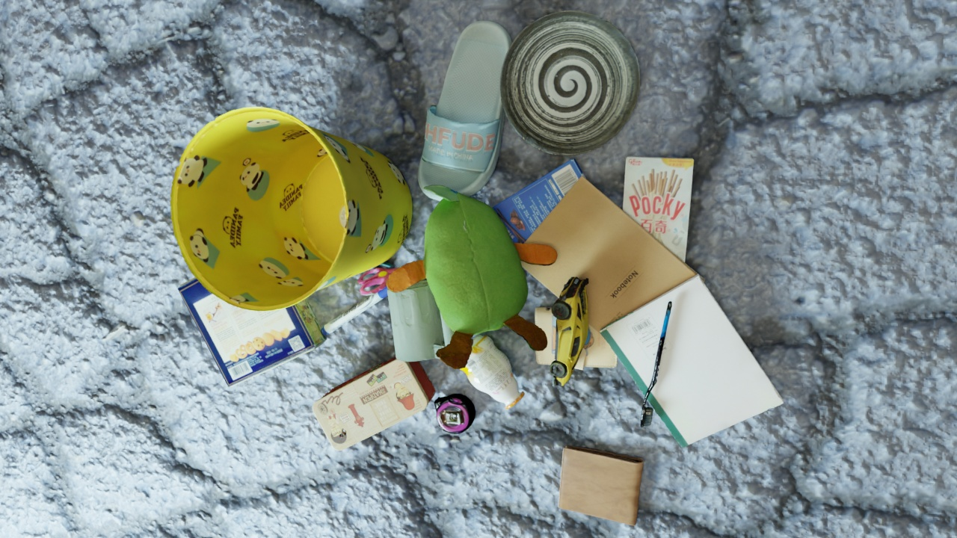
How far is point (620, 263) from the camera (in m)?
0.90
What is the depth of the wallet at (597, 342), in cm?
95.7
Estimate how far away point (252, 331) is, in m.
1.05
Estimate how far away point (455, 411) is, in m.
1.00
